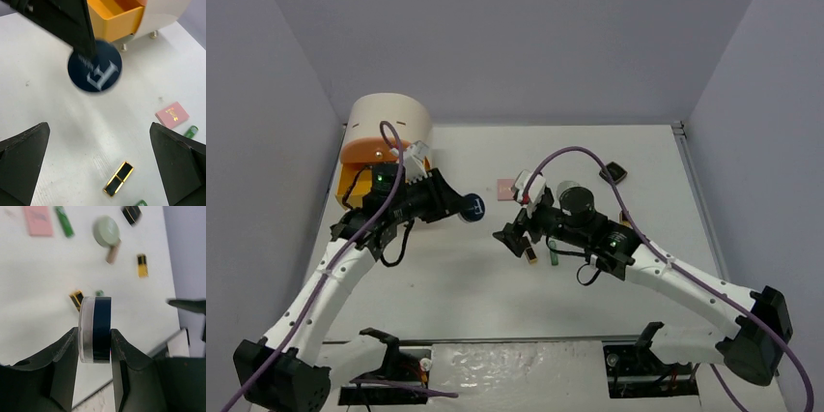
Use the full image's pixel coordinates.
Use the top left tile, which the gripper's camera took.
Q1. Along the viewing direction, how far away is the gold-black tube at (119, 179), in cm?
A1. 34.0cm

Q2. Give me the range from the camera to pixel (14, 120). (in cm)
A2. 38.7cm

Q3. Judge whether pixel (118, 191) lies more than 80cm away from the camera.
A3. no

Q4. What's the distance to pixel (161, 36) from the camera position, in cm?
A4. 56.7cm

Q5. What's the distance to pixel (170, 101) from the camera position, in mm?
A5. 459mm

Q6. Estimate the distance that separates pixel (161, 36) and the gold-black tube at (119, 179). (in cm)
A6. 46.7cm

